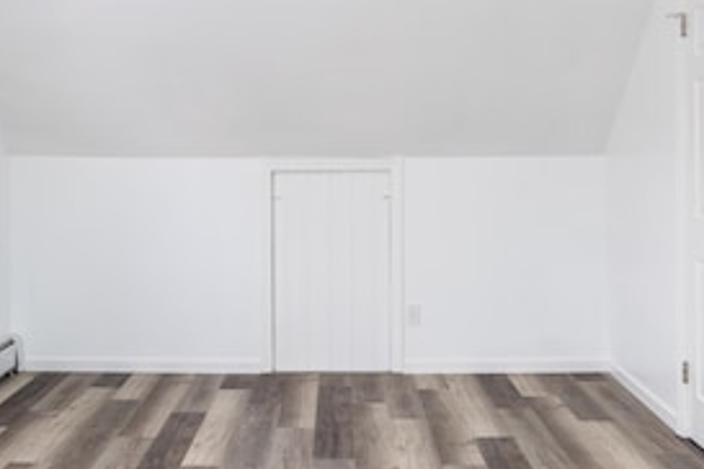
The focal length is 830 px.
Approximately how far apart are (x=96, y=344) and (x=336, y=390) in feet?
4.98

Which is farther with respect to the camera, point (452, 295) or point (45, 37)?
point (452, 295)

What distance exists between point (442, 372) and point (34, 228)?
2.63 m

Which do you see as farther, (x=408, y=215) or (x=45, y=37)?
(x=408, y=215)

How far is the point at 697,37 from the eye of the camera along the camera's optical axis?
3742mm

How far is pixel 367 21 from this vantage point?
4.25 m

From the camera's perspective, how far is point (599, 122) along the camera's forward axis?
4.88 metres

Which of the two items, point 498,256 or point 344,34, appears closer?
point 344,34

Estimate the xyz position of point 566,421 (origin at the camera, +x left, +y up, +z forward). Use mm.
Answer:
(-1042, -908, 4254)

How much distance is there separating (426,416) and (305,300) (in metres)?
1.16

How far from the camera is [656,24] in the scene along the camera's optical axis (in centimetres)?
420

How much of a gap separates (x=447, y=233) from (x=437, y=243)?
0.09 metres

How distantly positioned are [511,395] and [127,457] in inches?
82.8

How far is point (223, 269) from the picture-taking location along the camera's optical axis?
507 centimetres

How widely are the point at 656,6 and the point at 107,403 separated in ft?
11.5

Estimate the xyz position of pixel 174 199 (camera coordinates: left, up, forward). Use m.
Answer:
(1.10, 0.22, 5.04)

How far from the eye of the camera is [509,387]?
15.8 ft

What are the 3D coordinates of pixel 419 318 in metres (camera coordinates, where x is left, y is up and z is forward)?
(-0.39, -0.49, 5.12)

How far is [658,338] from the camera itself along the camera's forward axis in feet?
14.2

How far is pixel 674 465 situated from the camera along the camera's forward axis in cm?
369

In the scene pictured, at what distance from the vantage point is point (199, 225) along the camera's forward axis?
505 cm
